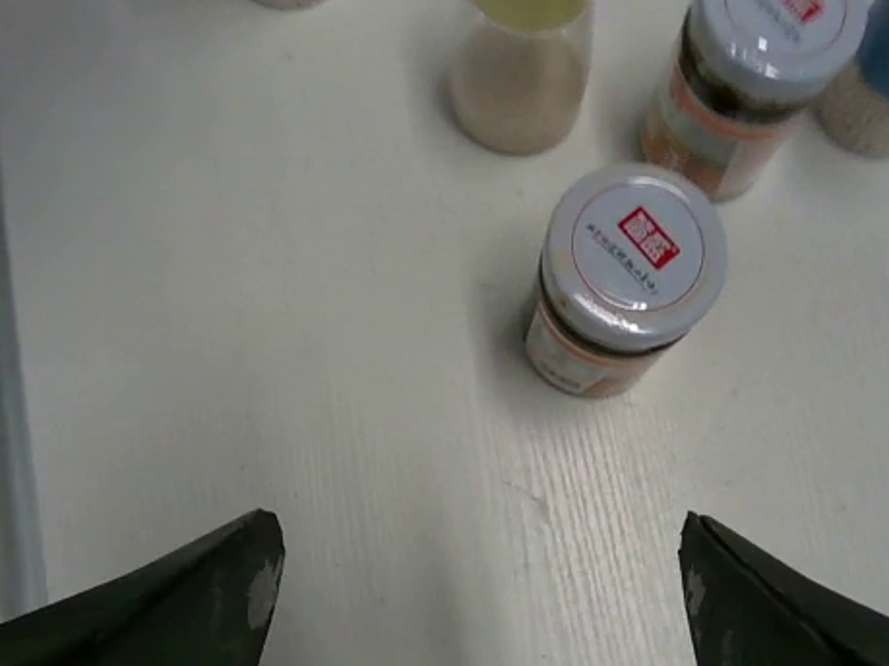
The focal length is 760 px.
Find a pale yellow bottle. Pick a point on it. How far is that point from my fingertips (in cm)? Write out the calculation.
Where the fingertips would meet: at (479, 531), depth ~ 14.9 cm
Pale yellow bottle: at (518, 78), depth ~ 30.2 cm
Ahead = object depth - fingertip depth = 30.2 - 14.9 = 15.3 cm
Right of the fingertips ~ 0.9 cm
Down from the fingertips ~ -16.4 cm
Distance = sqrt(ahead**2 + right**2 + down**2) = sqrt(15.3**2 + 0.9**2 + (-16.4)**2) = 22.4 cm
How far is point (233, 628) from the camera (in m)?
0.126
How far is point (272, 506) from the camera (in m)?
0.321
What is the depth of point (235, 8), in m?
0.352
